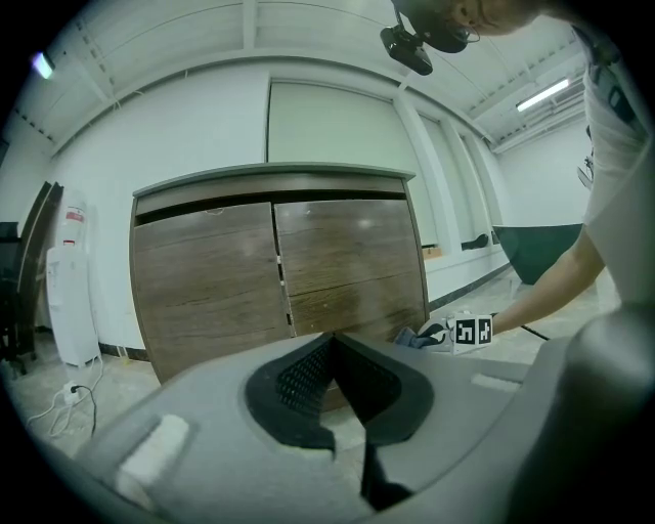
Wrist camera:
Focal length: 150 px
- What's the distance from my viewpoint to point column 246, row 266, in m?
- about 0.288 m
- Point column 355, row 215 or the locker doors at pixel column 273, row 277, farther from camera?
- point column 355, row 215
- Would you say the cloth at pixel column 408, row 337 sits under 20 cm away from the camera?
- nope
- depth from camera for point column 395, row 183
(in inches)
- about 15.1 in
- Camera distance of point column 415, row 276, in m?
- about 0.391 m
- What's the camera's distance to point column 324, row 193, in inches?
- about 13.5 in
